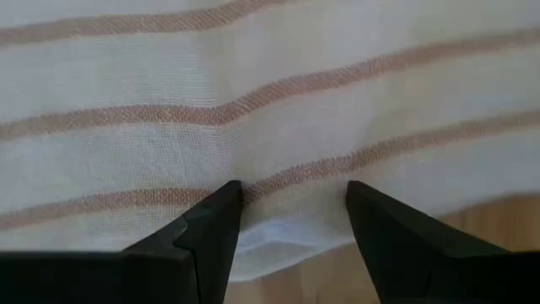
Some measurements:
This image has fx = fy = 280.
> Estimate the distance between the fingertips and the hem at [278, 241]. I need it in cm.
1.8 cm
